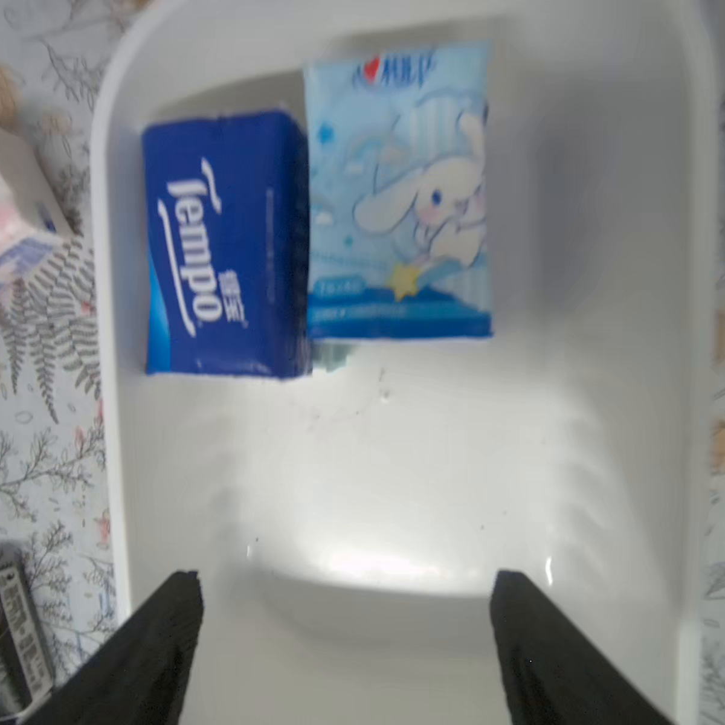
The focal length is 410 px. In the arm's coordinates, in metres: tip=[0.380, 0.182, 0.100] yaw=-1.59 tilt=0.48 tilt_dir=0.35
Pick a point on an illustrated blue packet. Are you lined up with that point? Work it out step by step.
Illustrated blue packet: at (397, 109)
Where the gripper would land: (382, 485)
Offset right in the picture: about 0.010 m
Offset up in the picture: about 0.111 m
Picture right, in the arm's axes = (cos(yaw), sin(yaw)) = (cos(-1.59), sin(-1.59)) = (-0.019, -1.000)
Picture up, in the arm's axes = (-sin(yaw), cos(yaw)) = (1.000, -0.019)
Move = offset right * picture right + offset up * picture up = 0.010 * (-0.019, -1.000) + 0.111 * (1.000, -0.019) = (0.111, -0.012) m
Target = tip + move = (0.380, 0.182) + (0.111, -0.012) = (0.491, 0.170) m
Length of the move = sqrt(0.111^2 + (-0.012)^2) = 0.112 m
Lined up (within 0.02 m)? 0.112 >= 0.02, so no
